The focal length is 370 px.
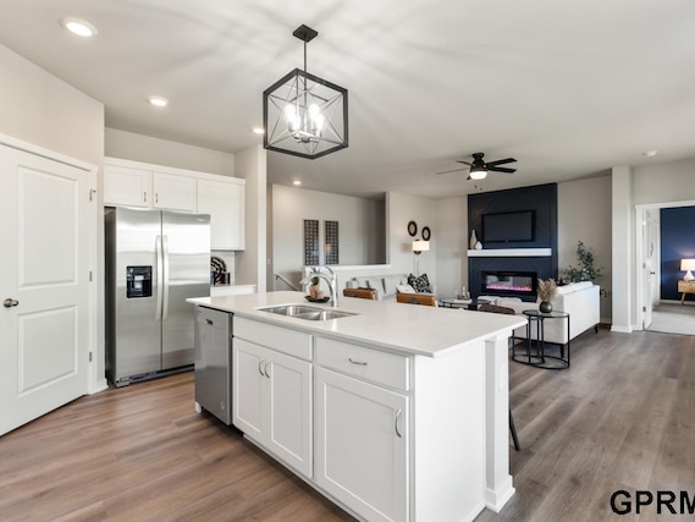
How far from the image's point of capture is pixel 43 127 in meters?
2.95

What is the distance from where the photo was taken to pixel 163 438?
2538mm

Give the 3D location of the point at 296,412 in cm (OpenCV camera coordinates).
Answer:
(-26, 79, 193)

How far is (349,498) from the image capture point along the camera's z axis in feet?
5.37

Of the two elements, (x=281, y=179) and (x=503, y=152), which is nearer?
(x=503, y=152)

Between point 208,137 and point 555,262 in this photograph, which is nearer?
point 208,137

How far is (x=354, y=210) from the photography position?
8656 millimetres

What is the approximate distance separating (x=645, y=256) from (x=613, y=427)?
4.88 meters

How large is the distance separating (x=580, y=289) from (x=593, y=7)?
12.8ft

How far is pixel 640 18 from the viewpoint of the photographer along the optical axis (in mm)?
2108

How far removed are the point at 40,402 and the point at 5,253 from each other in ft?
3.82

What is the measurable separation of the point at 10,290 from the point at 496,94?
4.08 meters

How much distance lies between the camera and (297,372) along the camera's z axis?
1915mm

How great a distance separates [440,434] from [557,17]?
94.9 inches

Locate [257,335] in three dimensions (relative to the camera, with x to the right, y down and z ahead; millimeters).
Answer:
(-544, 452, 2249)

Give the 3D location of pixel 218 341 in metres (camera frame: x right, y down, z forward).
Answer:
(-0.91, 0.57, 2.63)

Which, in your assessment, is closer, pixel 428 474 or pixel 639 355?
pixel 428 474

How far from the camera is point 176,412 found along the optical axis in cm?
295

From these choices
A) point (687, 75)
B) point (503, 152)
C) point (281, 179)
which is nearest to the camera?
point (687, 75)

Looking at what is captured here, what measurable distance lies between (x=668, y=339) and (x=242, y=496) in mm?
6158

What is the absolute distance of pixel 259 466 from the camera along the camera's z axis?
218 centimetres

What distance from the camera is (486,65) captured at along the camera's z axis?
8.80ft

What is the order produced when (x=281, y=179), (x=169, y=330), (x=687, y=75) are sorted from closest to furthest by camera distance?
(x=687, y=75) < (x=169, y=330) < (x=281, y=179)
